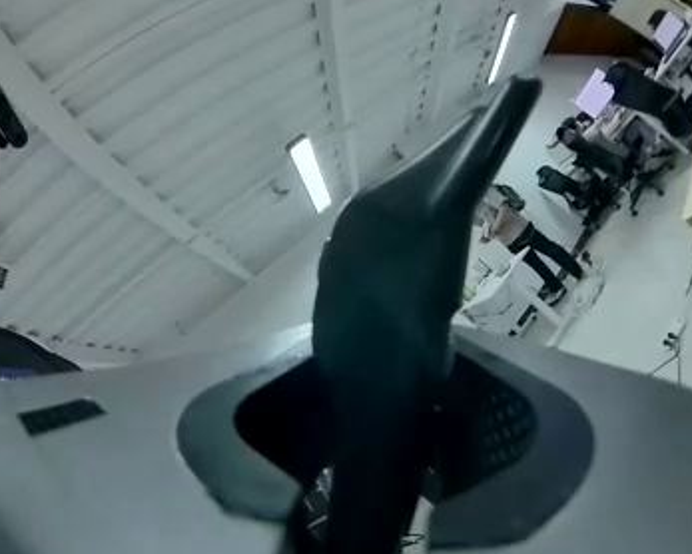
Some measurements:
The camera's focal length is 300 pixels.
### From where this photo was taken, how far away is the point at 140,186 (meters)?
Approx. 1.868 meters.

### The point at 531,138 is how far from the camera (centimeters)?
Approx. 369.9 centimeters.

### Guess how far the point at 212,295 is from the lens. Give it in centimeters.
Approx. 378.9 centimeters.

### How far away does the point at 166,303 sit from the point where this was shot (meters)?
Approx. 3.317 meters.

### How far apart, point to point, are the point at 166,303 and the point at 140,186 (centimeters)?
Approx. 180.6 centimeters.

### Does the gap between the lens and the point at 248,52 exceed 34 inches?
Yes.

